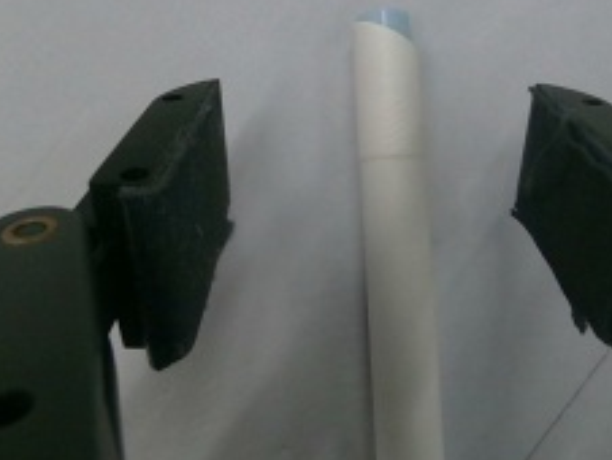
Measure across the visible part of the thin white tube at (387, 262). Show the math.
Actual size ≈ 1.3 cm
Edge pixels: (362, 264), (433, 260)
Apparent size = √((433 - 362)² + (264 - 260)²) = 71 px
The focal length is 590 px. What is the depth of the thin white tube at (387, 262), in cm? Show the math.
Distance = focal length · actual size / apparent size = 590 · 1.3 / 71 = 10.8 cm
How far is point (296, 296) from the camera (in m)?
0.117
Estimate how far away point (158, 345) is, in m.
0.078
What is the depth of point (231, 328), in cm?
11.7
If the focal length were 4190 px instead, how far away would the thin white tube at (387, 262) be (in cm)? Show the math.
Distance = focal length · actual size / apparent size = 4190 · 1.3 / 71 = 76.7 cm
